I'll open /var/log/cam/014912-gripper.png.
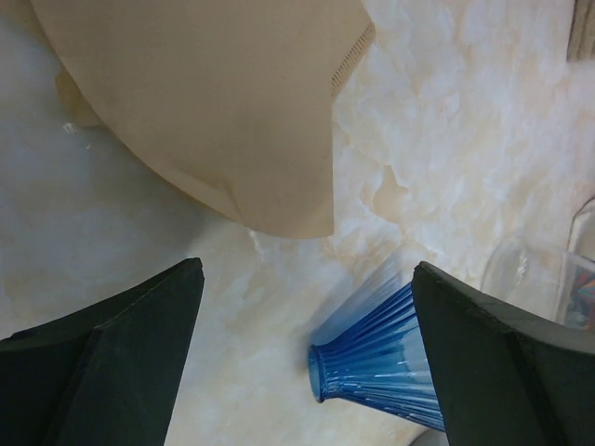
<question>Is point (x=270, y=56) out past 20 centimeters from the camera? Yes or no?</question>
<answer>No</answer>
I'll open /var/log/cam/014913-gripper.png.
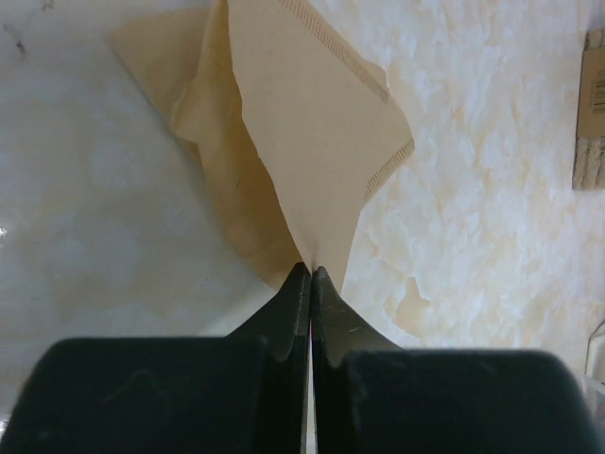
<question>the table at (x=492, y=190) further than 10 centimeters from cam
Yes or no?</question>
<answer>Yes</answer>
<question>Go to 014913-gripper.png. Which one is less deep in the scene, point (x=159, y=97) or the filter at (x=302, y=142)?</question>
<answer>Point (x=159, y=97)</answer>
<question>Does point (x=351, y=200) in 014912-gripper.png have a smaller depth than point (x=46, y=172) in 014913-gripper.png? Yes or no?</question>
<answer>No</answer>
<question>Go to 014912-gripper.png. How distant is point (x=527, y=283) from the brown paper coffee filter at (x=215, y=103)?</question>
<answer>Approx. 41.8 centimeters</answer>
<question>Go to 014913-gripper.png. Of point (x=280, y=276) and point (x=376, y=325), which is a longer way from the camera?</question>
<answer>Point (x=376, y=325)</answer>
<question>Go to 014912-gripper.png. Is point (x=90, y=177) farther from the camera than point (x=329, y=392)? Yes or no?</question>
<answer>No</answer>
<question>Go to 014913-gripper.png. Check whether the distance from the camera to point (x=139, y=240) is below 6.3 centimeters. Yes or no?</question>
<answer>No</answer>
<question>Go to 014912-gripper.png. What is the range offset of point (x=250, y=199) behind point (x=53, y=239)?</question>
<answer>Approx. 3.4 centimeters</answer>
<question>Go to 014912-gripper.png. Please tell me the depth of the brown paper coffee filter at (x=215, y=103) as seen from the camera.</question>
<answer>Approx. 14.6 centimeters</answer>
